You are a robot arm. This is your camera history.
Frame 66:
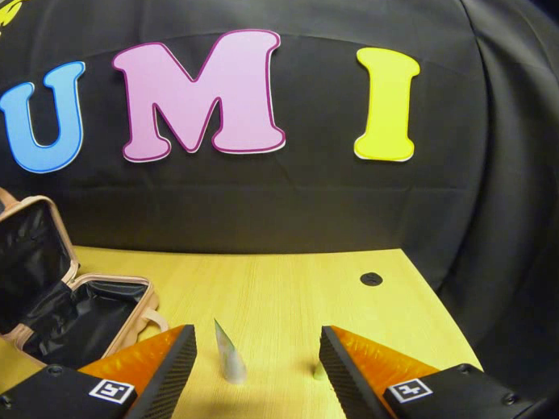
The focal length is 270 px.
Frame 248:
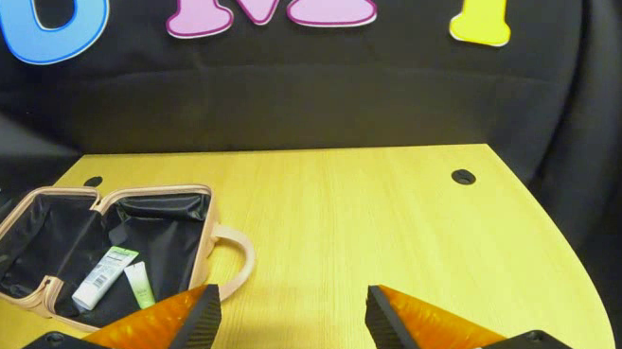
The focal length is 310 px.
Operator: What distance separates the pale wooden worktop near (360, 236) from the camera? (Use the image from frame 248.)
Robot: 19 inches, roughly.
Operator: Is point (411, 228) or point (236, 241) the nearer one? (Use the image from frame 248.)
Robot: Point (236, 241) sits closer.
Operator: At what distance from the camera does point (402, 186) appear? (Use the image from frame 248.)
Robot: About 24 inches from the camera.
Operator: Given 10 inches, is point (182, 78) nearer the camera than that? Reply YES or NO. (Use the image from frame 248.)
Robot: NO
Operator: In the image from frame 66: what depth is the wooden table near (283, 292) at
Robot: Roughly 22 inches from the viewpoint.
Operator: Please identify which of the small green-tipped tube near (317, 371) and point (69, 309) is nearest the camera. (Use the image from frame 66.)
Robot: The small green-tipped tube near (317, 371), by the look of it.
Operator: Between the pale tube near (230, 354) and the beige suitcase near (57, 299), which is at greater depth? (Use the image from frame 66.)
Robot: The beige suitcase, by depth.
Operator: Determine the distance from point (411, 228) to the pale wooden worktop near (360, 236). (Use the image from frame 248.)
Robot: Estimated: 4 inches.
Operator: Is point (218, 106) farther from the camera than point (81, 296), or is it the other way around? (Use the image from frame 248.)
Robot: Point (218, 106) is farther.
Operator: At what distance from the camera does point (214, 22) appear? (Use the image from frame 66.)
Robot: Around 16 inches.
